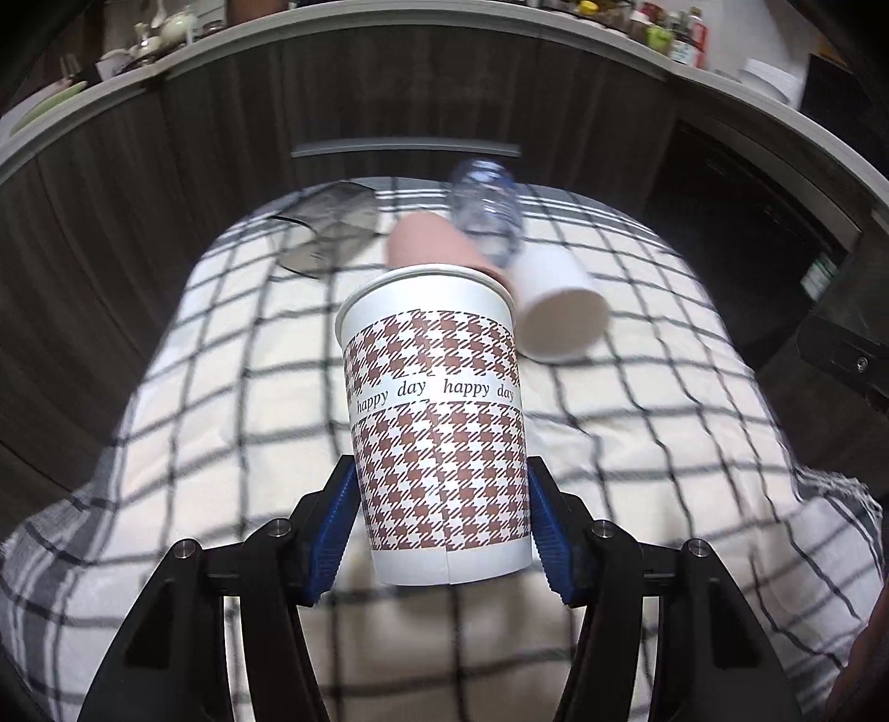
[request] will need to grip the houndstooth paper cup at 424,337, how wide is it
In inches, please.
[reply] Approximately 2.1 inches.
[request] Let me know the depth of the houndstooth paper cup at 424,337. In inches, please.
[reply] Approximately 3.8 inches.
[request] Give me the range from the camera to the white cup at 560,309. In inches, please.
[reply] Approximately 8.0 inches.
